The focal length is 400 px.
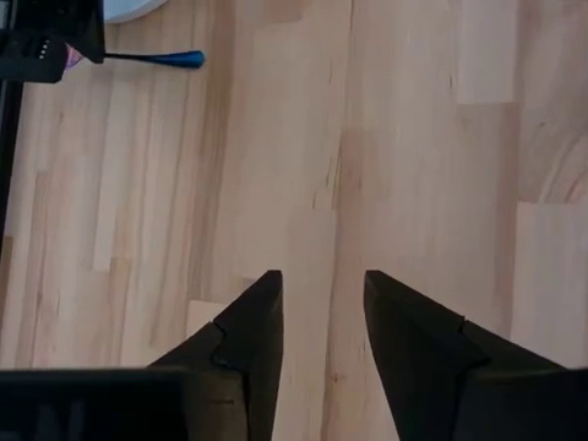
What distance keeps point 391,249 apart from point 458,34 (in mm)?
187

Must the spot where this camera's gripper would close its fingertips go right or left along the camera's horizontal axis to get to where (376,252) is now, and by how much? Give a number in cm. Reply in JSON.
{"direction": "right", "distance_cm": 6.0}

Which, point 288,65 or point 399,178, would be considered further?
point 288,65

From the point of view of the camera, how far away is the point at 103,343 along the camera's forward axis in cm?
40.1

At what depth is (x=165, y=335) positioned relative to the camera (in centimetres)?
38.1

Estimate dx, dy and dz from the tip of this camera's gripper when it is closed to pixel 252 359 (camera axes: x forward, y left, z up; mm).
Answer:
(-46, 16, -2)

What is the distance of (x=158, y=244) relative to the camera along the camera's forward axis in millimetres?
393

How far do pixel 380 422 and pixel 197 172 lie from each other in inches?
10.86

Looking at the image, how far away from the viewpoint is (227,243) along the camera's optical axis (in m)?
0.372

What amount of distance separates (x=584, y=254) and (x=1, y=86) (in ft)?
2.005

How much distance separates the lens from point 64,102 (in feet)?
1.467

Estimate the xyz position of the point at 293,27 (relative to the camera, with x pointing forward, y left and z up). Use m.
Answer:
(0.374, 0.001, 0.182)

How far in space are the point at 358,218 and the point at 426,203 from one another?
57 mm

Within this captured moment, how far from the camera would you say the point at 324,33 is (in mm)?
365

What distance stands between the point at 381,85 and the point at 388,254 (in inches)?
5.75

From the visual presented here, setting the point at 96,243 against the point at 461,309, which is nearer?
the point at 461,309

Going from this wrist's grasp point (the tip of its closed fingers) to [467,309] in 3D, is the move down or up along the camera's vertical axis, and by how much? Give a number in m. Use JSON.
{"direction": "down", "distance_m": 0.049}

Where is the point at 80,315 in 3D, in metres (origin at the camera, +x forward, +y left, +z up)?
(0.413, 0.226, -0.100)

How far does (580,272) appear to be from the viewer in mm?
290

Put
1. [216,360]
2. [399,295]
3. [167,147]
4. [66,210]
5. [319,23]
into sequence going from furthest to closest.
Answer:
1. [66,210]
2. [167,147]
3. [319,23]
4. [399,295]
5. [216,360]

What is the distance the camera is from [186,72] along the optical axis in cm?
40.3

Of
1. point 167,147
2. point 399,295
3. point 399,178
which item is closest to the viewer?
point 399,295

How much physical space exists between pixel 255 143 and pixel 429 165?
15.7 cm

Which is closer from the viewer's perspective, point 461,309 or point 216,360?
point 216,360

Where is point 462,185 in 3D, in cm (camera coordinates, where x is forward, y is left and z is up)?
(31.9, -13.5, 2.8)

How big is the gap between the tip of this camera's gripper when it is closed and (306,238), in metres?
0.241

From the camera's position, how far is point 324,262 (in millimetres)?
344
